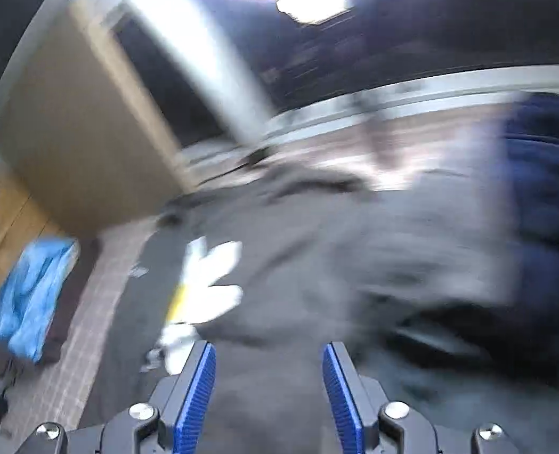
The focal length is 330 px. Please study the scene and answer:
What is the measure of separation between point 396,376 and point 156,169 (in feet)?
1.57

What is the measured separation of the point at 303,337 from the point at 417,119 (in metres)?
0.31

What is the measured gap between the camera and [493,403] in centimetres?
13.1

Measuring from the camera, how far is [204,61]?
461 mm

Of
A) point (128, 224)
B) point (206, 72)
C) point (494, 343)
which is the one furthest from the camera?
point (128, 224)

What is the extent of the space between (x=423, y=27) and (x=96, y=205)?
2.360ft

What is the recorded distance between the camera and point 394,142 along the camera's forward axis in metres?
0.38

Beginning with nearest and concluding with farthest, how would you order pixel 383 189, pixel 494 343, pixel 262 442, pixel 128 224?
1. pixel 494 343
2. pixel 262 442
3. pixel 383 189
4. pixel 128 224

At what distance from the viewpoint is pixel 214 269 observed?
15.70 inches

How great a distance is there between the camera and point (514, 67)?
0.35 meters

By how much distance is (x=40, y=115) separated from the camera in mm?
516

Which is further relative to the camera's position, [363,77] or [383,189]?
[363,77]

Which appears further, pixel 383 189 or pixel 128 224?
pixel 128 224

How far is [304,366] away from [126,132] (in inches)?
17.89

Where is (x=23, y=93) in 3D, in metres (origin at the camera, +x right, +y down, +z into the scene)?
(-0.523, -0.300, 0.484)

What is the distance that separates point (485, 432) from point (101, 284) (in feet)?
2.07

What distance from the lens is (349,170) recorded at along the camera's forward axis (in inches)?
15.24

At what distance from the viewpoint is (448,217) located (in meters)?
0.20

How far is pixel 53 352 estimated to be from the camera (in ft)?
1.58

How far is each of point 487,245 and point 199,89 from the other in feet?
1.53

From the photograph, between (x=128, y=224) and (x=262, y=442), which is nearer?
(x=262, y=442)

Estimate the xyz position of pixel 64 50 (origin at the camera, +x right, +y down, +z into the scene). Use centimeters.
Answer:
(-34.6, -30.7, 39.7)

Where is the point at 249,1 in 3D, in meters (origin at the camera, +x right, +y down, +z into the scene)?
(-0.042, -0.357, 0.424)
